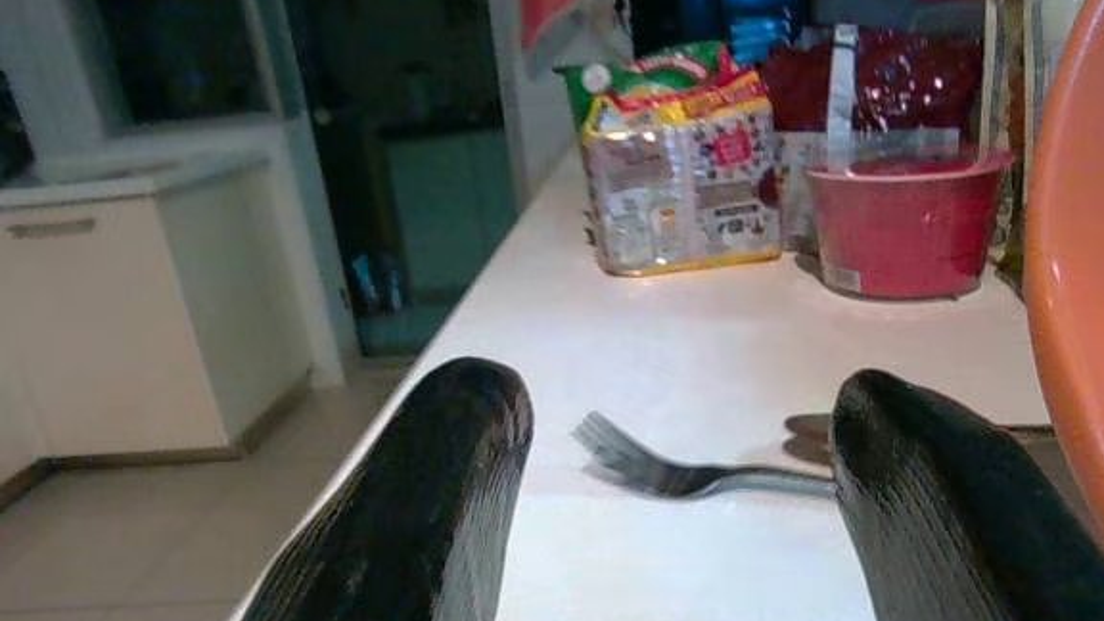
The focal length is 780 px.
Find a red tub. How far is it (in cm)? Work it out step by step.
Location: (905, 221)
Endpoints: (819, 237), (993, 218)
Size in the image = sqrt((993 - 819)**2 + (237 - 218)**2) = 175 px
Physical size ~ 10.5 cm
Depth = focal length * physical size / size in the image = 780 * 10.5 / 175 = 46.8 cm
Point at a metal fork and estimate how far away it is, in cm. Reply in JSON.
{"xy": [641, 470], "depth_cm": 33.1}
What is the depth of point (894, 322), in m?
0.466
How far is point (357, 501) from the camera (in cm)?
6.9
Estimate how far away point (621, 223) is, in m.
0.587
